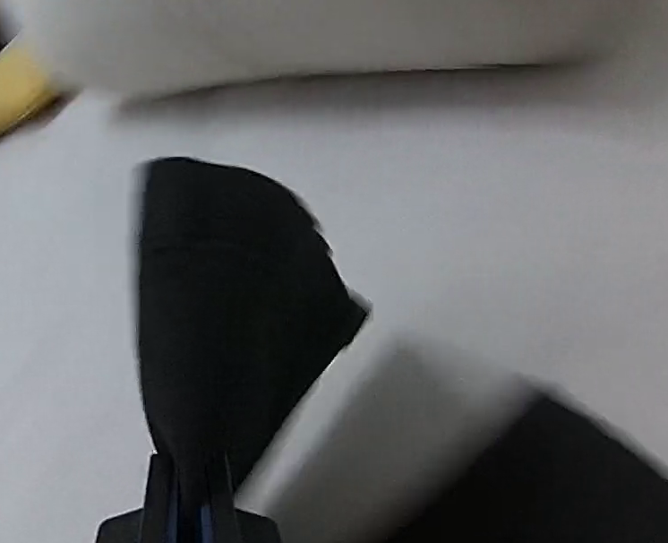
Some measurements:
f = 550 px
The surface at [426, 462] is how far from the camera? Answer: 0.279 meters
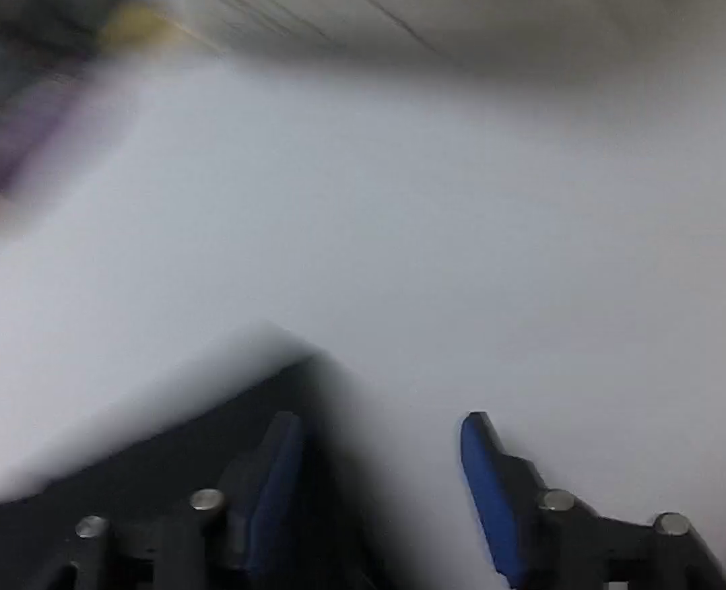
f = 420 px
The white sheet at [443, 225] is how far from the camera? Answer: 0.244 meters
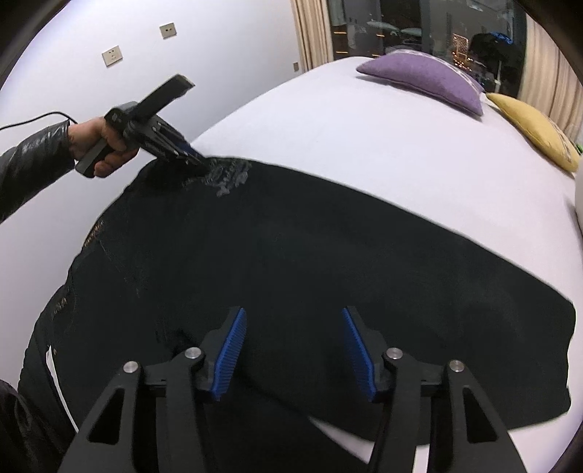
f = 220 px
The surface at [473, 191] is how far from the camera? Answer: 0.238 meters
